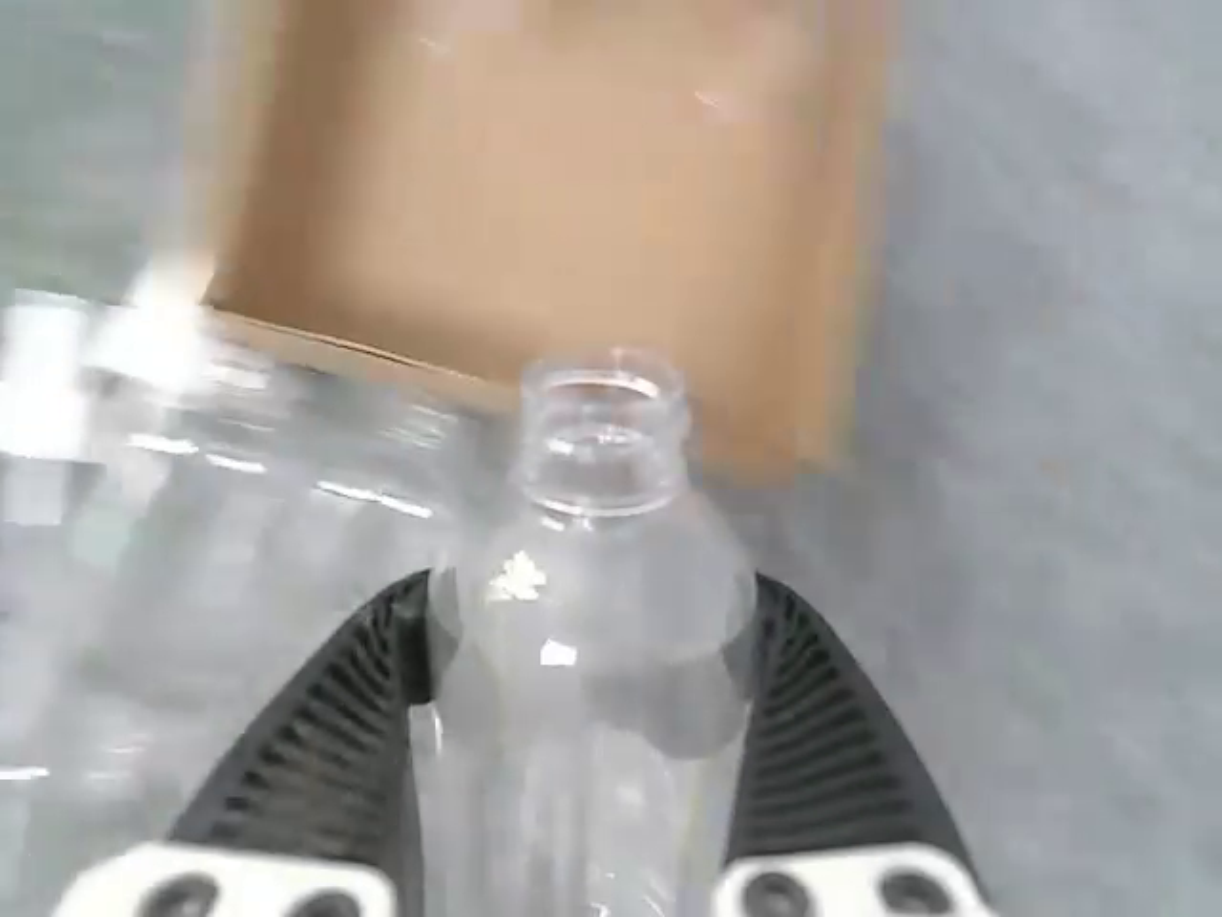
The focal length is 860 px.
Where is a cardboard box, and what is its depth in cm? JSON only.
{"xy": [464, 190], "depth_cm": 25.7}
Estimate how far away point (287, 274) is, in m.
0.243
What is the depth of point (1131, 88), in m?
0.310
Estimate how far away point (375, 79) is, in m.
0.256
